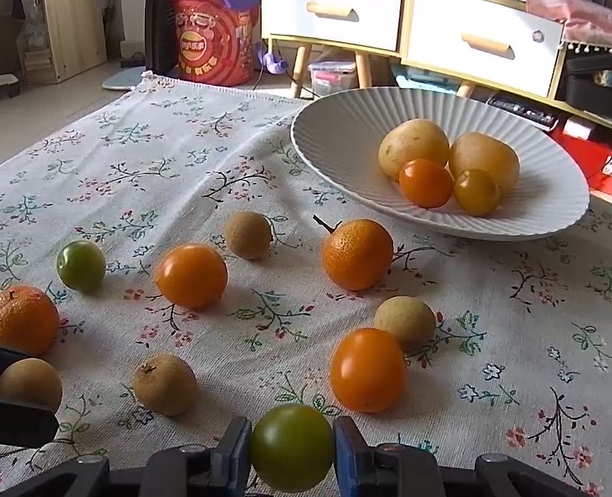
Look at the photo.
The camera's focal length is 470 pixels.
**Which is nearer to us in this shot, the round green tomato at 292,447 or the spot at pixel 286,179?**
round green tomato at 292,447

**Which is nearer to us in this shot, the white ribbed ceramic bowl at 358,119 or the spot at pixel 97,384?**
spot at pixel 97,384

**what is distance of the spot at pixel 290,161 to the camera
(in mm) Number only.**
346

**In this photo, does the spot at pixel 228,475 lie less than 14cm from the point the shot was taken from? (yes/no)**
Yes.

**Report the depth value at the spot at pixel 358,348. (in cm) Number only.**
18.3

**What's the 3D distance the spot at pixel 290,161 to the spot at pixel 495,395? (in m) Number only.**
0.225

